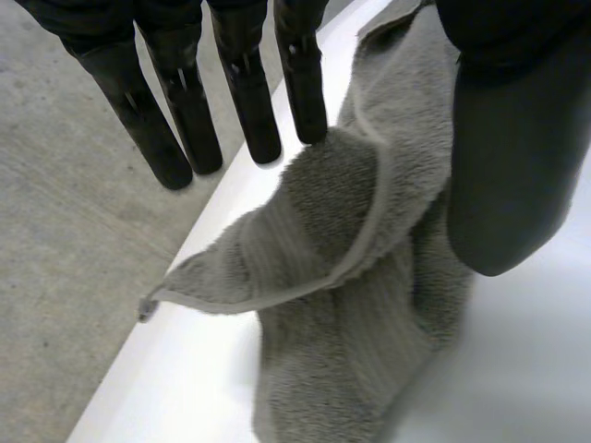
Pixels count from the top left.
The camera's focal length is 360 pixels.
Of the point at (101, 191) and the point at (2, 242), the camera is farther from the point at (101, 191).
